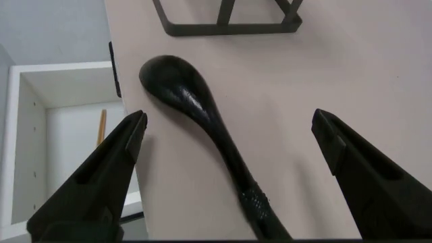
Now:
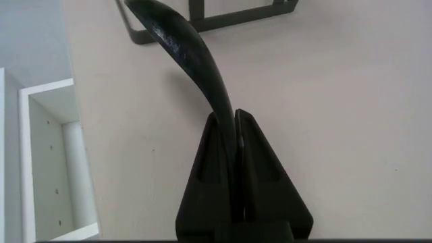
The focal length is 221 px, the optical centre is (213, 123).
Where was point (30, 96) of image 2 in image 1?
[21, 74]
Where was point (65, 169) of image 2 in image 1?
[45, 153]
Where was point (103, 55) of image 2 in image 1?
[142, 40]
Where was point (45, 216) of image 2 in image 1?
[22, 197]
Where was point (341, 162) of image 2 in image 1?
hidden
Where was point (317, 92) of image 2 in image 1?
[311, 96]
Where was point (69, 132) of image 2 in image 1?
[53, 117]
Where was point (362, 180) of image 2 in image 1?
hidden
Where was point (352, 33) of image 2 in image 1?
[339, 56]
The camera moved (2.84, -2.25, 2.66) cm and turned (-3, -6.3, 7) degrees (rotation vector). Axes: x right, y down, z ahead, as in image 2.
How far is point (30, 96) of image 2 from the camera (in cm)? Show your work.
Match in image 1: (21, 74)
Lens distortion: small
Without the rotation = (21, 74) rotated by (3, 6.3, -7) degrees = (54, 87)
Disparity in x = 54 - 30 = 24 px
Pixels from centre = 54 - 213 = -159 px
Depth = (focal length * move right - pixels from centre * move ahead) / disparity = (221 * 2.84 - (-159) * 2.66) / 24 = (627.64 - (-422.94)) / 24 = 1050.58 / 24 = 43.8 cm
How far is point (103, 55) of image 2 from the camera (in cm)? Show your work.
Match in image 1: (142, 40)
Lens distortion: small
Without the rotation = (142, 40) rotated by (3, 6.3, -7) degrees = (157, 37)
Disparity in x = 157 - 103 = 54 px
Pixels from centre = 157 - 213 = -56 px
Depth = (focal length * move right - pixels from centre * move ahead) / disparity = (221 * 2.84 - (-56) * 2.66) / 54 = (627.64 - (-148.96)) / 54 = 776.6 / 54 = 14.4 cm
